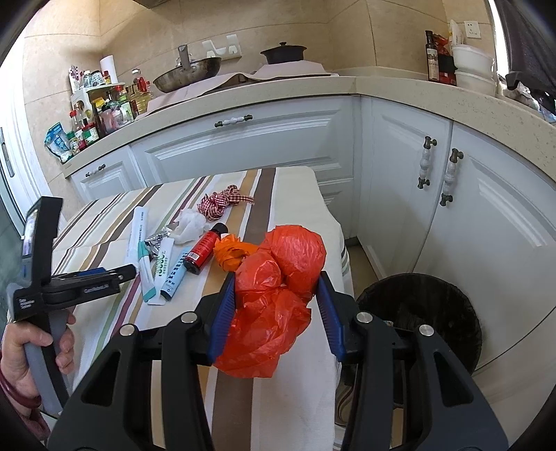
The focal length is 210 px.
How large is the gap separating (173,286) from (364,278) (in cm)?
80.0

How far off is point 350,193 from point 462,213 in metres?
0.528

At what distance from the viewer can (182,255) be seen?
0.793ft

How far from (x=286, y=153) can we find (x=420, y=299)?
1.914ft

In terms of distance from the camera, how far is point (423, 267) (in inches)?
17.75

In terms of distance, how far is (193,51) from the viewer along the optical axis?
782 millimetres

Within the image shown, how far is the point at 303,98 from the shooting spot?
57.6 centimetres

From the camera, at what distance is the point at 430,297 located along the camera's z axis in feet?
1.135

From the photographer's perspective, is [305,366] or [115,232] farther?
[115,232]

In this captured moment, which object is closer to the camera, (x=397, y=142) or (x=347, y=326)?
(x=347, y=326)

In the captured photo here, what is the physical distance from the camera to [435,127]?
0.306 metres

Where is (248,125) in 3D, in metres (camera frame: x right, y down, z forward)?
(-0.092, -0.309, 0.620)

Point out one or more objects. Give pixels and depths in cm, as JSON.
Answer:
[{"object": "crumpled orange plastic bag", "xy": [274, 298], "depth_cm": 9.8}, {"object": "striped bench", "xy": [104, 221], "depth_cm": 38.0}, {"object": "black bin", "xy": [420, 312], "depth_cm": 36.0}]

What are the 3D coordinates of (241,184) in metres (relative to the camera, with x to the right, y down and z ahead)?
(-0.068, -0.073, 0.389)

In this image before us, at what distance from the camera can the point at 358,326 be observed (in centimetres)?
7.1

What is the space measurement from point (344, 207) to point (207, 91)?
67.7 centimetres

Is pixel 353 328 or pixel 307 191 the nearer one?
pixel 353 328

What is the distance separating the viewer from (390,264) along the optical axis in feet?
2.100
